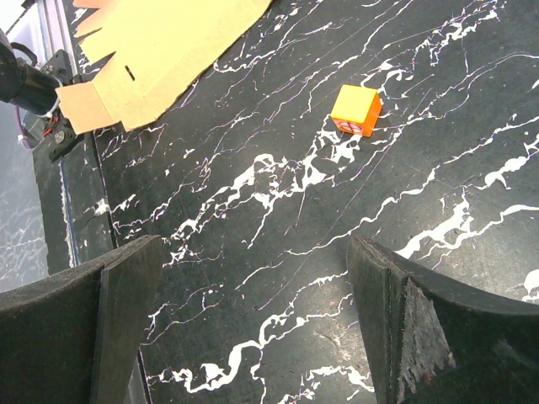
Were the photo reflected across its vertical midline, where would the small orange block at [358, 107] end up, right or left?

left

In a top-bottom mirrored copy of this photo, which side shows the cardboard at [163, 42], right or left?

left

